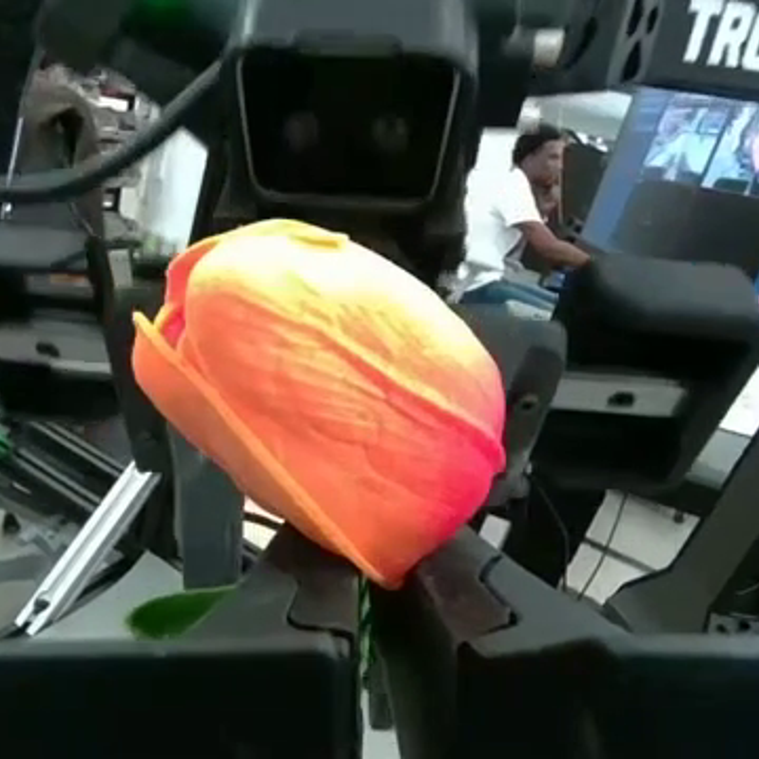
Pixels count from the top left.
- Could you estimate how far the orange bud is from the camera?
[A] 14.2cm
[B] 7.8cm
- B
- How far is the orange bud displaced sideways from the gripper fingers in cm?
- left by 0.6cm
